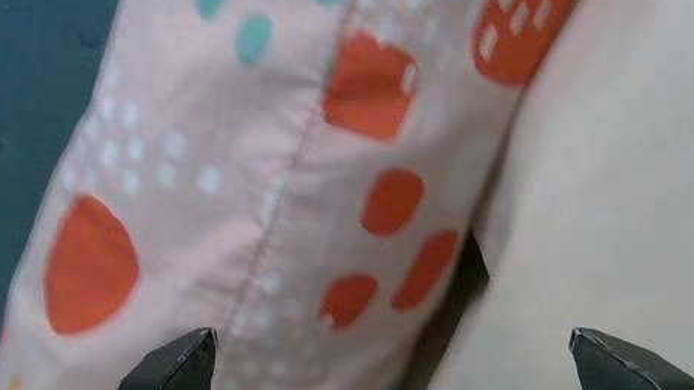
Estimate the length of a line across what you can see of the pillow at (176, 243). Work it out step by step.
Real size ≈ 16.1 cm
Edge pixels: (46, 196), (420, 332)
Apparent size = √((420 - 46)² + (332 - 196)²) = 398 px
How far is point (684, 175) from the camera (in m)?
0.138
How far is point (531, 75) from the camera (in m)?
0.185
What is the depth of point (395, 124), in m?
0.178
